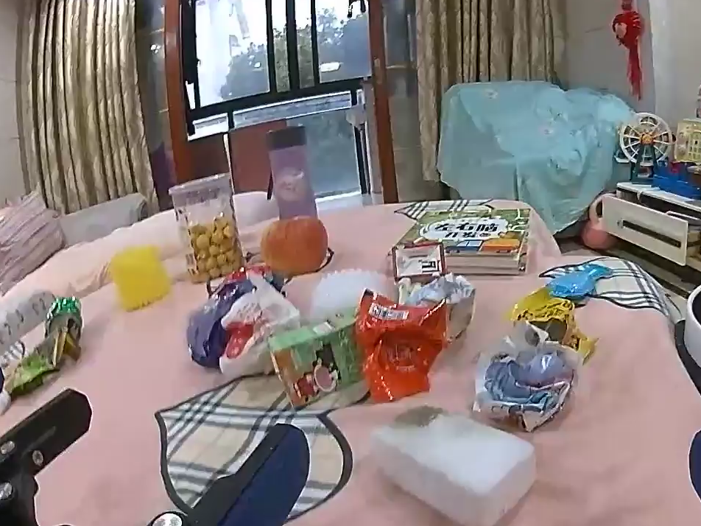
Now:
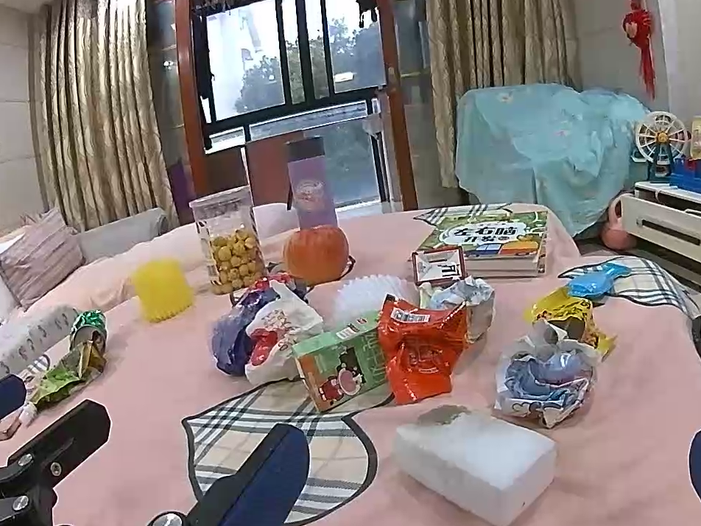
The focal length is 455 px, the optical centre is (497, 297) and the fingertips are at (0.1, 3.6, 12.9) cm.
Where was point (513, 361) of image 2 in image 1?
[493, 362]
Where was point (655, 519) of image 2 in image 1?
[640, 525]
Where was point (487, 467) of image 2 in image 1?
[467, 472]
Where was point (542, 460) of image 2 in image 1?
[522, 465]
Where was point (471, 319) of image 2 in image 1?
[451, 317]
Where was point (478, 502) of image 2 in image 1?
[458, 506]
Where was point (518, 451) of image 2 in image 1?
[497, 456]
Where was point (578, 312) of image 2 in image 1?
[560, 313]
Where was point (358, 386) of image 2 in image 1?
[334, 382]
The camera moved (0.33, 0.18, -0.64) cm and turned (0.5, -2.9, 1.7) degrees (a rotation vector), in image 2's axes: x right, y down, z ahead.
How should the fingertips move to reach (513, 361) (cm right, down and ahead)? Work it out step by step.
Match in image 1: (493, 362)
Lens distortion: small
Without the rotation = (493, 362) rotated by (-0.5, 2.9, -1.7) degrees = (518, 366)
Shift in x = 518 - 513 = 5 px, too small to triangulate
Depth ~ 28.9 cm
Right of the camera = (x - centre x) * depth / focal length = (513 - 497) * 28.9 / 455 = 1.0 cm
Down from the camera = (y - centre y) * depth / focal length = (361 - 297) * 28.9 / 455 = 4.1 cm
From the fingertips = (right, down, depth) - fingertips = (1.0, 4.1, 28.9) - (0.1, 3.6, 12.9) = (0.9, 0.5, 16.0) cm
Between the fingers? no
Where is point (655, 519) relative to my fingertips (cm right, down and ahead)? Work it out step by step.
Match in image 1: (640, 525)
Lens distortion: too large to triangulate
Depth ~ 19.5 cm
Right of the camera ~ 7.8 cm
Down from the camera ~ 10.9 cm
From the fingertips = (right, down, depth) - fingertips = (7.8, 10.9, 19.5) - (0.1, 3.6, 12.9) = (7.7, 7.3, 6.6) cm
Between the fingers? no
